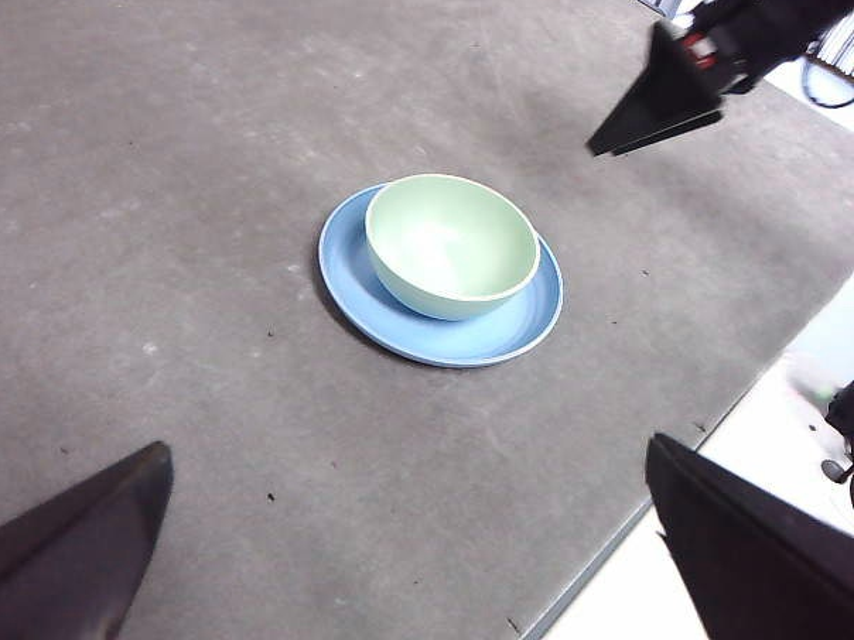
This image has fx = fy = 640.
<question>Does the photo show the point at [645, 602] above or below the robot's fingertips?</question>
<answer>below</answer>
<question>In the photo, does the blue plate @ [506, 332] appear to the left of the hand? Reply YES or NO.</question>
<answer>NO</answer>
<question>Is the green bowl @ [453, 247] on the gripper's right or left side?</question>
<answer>right</answer>
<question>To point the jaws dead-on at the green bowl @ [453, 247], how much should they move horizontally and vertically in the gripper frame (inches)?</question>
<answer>right 1.4 in, down 3.1 in</answer>
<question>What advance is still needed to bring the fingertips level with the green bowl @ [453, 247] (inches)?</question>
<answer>17.1 in</answer>
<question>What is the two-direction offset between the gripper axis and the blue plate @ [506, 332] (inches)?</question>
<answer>right 2.9 in, down 5.0 in</answer>
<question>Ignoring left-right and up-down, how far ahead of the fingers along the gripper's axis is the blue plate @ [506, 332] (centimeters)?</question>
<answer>35.5 cm</answer>
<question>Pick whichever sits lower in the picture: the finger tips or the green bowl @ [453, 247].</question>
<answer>the finger tips</answer>
